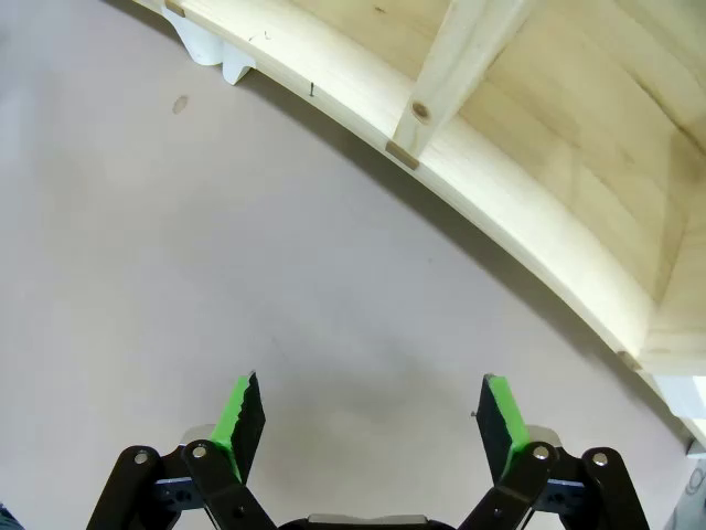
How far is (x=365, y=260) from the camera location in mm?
261

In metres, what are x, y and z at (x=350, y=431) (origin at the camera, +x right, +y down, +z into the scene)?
(-0.002, 0.100, 0.243)

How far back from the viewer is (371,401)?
0.812 ft

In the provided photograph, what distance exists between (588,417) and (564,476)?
0.757ft

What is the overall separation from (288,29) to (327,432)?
9.82 inches

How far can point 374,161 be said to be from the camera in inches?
10.75

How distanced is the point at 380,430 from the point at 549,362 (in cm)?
13.3

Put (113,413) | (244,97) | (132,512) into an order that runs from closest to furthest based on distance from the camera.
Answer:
1. (132,512)
2. (113,413)
3. (244,97)

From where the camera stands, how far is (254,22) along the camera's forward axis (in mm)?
204

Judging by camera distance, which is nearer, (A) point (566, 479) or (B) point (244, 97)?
(A) point (566, 479)

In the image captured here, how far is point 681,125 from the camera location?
220 millimetres

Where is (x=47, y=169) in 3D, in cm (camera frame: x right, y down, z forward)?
(-24.2, -8.3, 24.4)

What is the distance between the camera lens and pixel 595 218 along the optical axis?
210 mm

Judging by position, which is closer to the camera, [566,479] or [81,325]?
[566,479]

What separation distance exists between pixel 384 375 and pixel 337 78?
182 mm

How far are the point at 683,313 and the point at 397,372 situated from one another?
0.19m

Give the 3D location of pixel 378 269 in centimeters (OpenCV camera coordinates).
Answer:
(1.6, -0.3, 26.1)

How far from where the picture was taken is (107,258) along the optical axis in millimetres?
241

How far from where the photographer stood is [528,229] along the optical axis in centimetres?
20.4

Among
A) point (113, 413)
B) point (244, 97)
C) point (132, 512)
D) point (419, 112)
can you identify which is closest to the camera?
point (132, 512)

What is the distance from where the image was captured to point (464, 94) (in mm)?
150

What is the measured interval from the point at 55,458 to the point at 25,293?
125 millimetres

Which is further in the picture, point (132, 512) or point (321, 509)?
point (321, 509)
